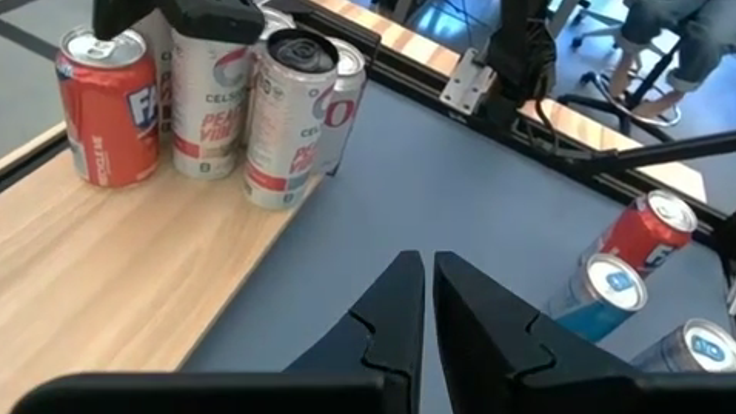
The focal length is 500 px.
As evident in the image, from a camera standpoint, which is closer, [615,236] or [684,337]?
[684,337]

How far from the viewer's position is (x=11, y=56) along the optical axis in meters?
1.696

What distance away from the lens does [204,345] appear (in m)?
0.406

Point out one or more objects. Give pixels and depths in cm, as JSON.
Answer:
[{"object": "silver can", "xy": [291, 122], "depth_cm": 38.8}, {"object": "red can", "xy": [107, 113], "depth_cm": 37.0}, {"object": "table", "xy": [499, 236], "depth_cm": 59.1}, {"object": "white can", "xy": [208, 96], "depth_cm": 39.2}]

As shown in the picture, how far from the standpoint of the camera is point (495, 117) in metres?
0.695

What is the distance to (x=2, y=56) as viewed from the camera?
1.684m

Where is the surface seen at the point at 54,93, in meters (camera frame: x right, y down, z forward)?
(-1.034, -0.377, 1.643)

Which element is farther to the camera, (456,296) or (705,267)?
(705,267)

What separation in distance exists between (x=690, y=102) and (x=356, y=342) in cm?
379.0

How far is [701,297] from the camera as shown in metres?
0.626

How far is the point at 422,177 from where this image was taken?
619mm

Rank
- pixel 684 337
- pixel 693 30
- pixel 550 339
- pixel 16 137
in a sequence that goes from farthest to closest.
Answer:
pixel 693 30 → pixel 16 137 → pixel 684 337 → pixel 550 339

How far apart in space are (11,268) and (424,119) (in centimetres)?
50.7

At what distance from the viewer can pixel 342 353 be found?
6.3 centimetres

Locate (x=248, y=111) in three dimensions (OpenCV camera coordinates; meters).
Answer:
(-0.104, -0.084, 0.437)

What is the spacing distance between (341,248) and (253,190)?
11.3 cm

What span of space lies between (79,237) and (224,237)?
108 millimetres

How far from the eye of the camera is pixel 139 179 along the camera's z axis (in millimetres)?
434
